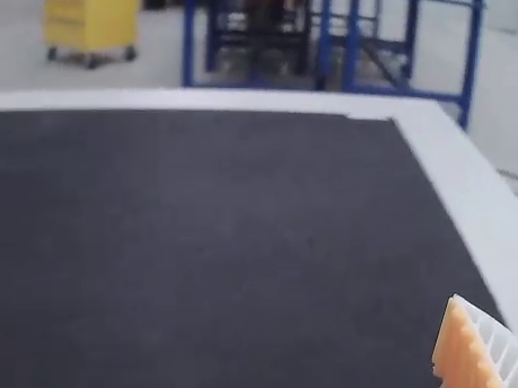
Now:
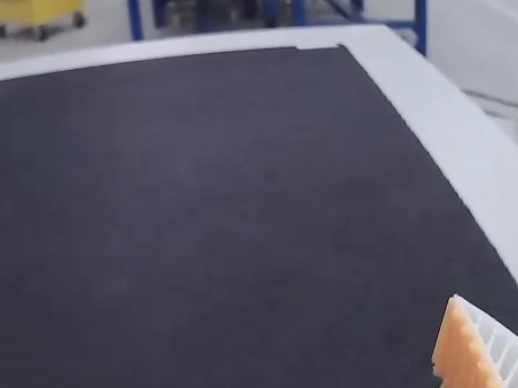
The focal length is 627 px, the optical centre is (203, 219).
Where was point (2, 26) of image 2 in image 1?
[53, 48]
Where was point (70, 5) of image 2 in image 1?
[124, 36]
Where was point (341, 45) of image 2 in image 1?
[391, 119]
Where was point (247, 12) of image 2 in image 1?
[297, 68]
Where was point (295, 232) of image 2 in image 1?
[325, 305]
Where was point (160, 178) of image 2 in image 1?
[200, 234]
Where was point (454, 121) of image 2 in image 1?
[490, 208]
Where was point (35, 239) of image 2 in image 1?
[70, 278]
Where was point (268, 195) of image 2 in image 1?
[303, 265]
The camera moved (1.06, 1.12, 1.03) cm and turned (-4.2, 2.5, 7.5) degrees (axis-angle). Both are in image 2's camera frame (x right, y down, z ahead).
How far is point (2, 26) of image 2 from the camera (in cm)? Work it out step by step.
In image 1: (53, 48)
Lens distortion: too large to triangulate
Depth by eye ~ 443.3 cm
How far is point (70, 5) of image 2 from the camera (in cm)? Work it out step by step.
In image 1: (124, 36)
Lens distortion: too large to triangulate
Depth by eye ~ 428.6 cm
